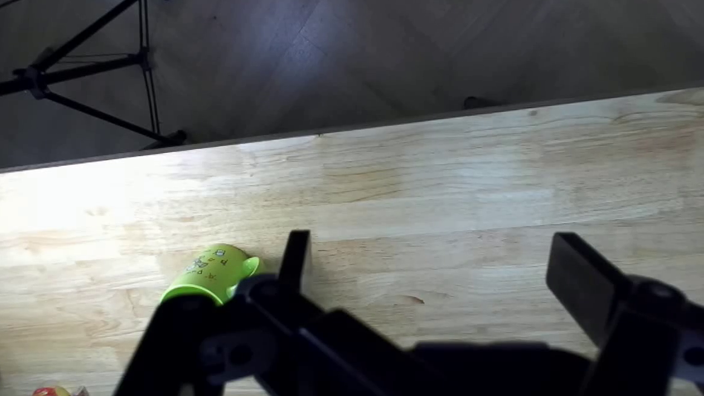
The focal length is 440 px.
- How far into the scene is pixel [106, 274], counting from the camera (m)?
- 0.628 metres.
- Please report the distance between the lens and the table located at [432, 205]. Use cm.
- 52.1 centimetres.
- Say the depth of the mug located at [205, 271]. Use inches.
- 20.5 inches.
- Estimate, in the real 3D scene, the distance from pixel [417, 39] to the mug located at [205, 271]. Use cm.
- 81.6 centimetres.
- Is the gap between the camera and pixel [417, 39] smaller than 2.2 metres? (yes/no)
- Yes.
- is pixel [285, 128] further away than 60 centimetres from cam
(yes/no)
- Yes.
